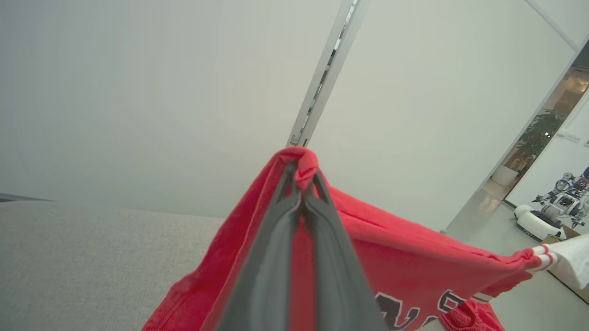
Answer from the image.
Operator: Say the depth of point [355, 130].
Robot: 84.1 centimeters
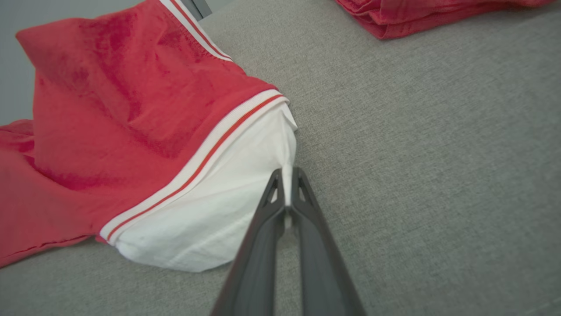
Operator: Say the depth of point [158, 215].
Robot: 12.6 centimeters
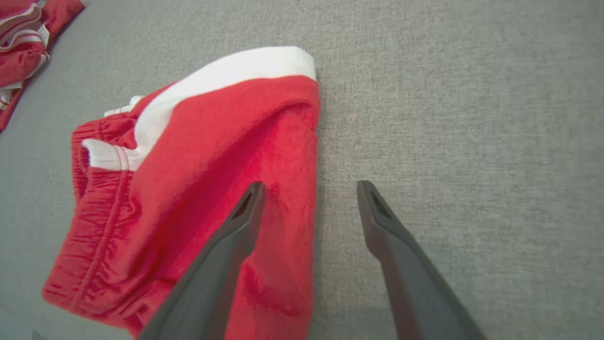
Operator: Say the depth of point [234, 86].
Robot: 11.2 centimeters
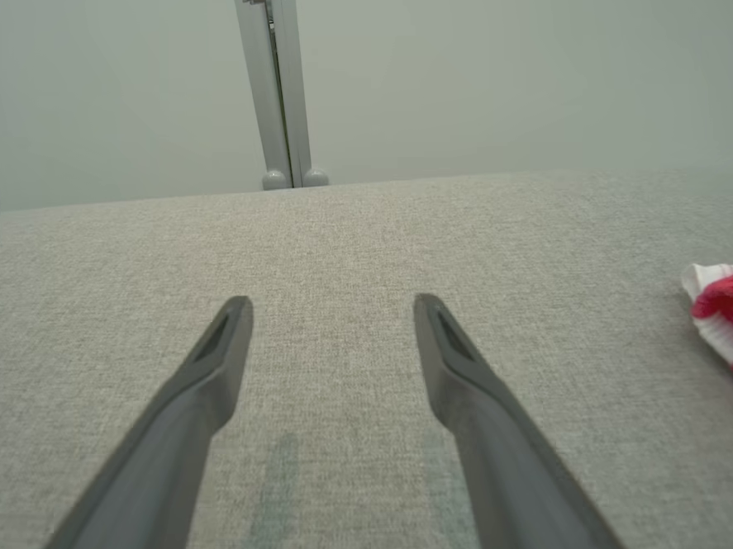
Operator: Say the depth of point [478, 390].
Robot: 8.0 centimeters
